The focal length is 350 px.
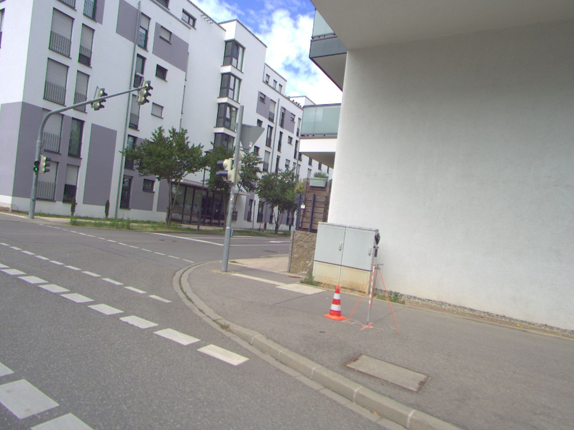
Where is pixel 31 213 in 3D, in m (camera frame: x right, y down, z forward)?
(-12.75, -0.07, 17.69)

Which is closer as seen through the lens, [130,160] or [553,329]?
[553,329]

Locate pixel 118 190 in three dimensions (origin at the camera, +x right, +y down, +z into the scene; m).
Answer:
(-12.01, -1.71, 25.39)

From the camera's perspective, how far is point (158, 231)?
2098 centimetres

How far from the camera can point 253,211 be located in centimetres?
4003

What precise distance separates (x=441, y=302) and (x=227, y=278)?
5.10 metres

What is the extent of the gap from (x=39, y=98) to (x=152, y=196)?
964 cm

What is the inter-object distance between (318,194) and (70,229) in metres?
12.0

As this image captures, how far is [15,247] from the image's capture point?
8952 millimetres

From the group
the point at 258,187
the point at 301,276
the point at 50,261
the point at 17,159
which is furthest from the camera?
the point at 258,187

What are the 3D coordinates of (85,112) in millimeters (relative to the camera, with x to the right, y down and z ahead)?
(-13019, -6395, 23137)

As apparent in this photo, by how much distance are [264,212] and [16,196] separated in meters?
25.3

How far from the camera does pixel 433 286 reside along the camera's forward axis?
8.53 m

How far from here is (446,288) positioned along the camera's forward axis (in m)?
8.39

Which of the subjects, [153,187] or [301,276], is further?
[153,187]

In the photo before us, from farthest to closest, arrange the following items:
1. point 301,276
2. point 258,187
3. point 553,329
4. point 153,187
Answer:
point 258,187
point 153,187
point 301,276
point 553,329

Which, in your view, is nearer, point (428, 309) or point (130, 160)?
point (428, 309)

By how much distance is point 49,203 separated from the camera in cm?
2163

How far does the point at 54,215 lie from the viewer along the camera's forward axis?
814 inches

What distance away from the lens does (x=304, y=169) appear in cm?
4969

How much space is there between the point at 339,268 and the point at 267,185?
80.4 ft

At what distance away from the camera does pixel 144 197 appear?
27.4 metres

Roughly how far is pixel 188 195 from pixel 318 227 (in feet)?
99.5
